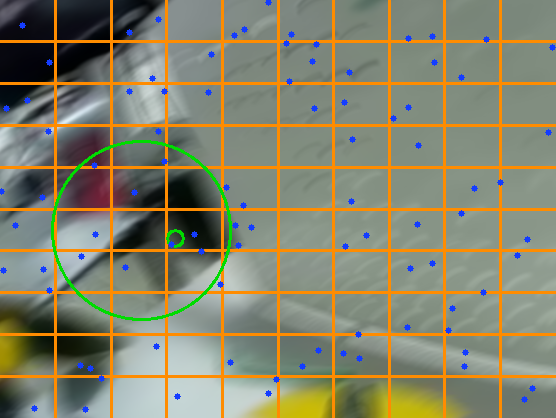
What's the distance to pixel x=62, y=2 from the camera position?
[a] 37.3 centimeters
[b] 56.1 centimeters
b
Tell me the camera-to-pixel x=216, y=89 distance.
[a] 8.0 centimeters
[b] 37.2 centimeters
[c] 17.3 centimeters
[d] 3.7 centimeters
b
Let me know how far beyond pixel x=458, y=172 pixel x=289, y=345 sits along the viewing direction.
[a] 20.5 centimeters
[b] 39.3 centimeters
a
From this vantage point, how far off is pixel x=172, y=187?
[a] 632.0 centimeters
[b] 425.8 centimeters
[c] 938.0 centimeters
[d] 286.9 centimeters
d
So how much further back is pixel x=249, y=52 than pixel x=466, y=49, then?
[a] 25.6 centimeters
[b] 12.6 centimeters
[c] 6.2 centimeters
b
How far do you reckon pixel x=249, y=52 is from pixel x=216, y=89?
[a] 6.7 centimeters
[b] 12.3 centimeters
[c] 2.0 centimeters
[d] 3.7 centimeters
a
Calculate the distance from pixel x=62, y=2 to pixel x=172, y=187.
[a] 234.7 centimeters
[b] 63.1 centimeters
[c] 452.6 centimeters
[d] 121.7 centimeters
a
